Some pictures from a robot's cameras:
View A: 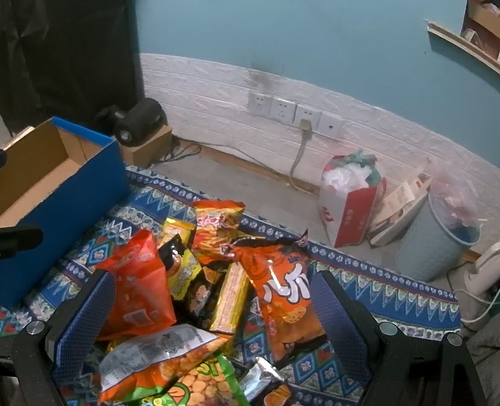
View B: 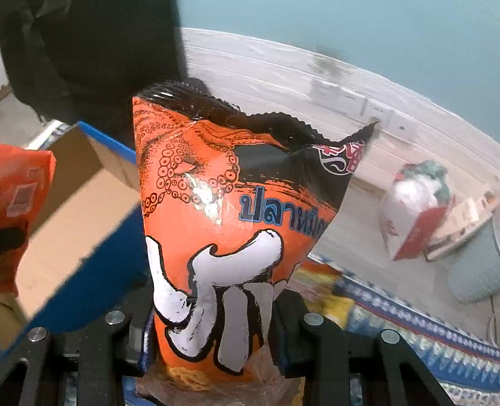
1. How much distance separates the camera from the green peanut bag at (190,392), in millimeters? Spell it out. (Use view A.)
Two hundred one millimetres
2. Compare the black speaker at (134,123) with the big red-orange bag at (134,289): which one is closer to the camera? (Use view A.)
The big red-orange bag
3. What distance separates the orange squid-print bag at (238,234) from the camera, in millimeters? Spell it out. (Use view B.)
Seventy-three millimetres
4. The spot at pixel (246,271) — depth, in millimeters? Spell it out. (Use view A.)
Three hundred ten millimetres
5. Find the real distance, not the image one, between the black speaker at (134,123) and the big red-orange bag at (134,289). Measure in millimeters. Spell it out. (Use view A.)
Eight hundred seventy-two millimetres
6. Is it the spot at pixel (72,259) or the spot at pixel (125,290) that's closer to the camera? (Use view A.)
The spot at pixel (125,290)
